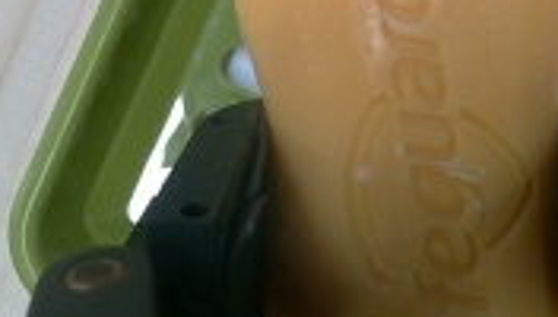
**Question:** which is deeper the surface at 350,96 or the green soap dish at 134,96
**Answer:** My answer is the green soap dish at 134,96.

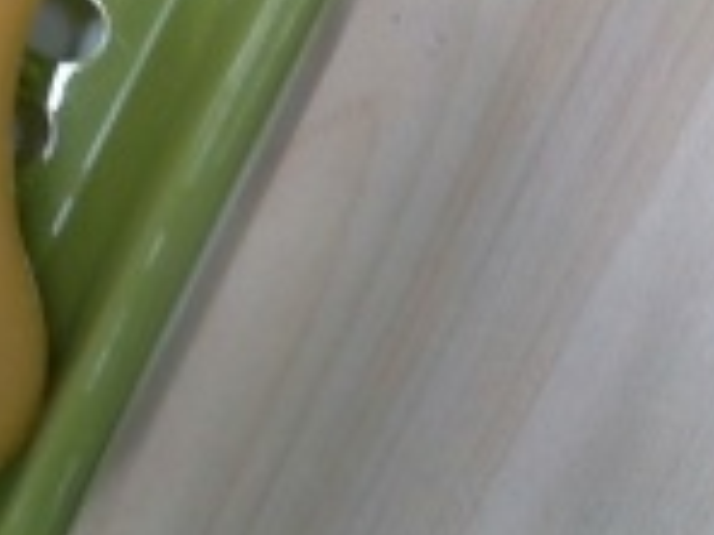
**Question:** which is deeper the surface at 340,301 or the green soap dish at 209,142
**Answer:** My answer is the surface at 340,301.

